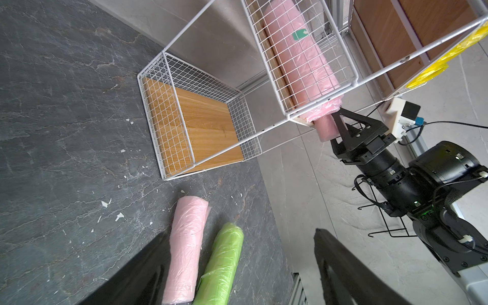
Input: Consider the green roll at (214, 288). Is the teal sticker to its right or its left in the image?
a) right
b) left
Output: a) right
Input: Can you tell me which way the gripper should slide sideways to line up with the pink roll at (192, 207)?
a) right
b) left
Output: b) left
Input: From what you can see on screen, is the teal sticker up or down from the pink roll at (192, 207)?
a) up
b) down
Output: a) up
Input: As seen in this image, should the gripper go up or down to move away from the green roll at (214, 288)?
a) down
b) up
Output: b) up
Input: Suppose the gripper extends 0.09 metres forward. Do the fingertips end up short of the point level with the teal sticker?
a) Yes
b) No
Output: a) Yes
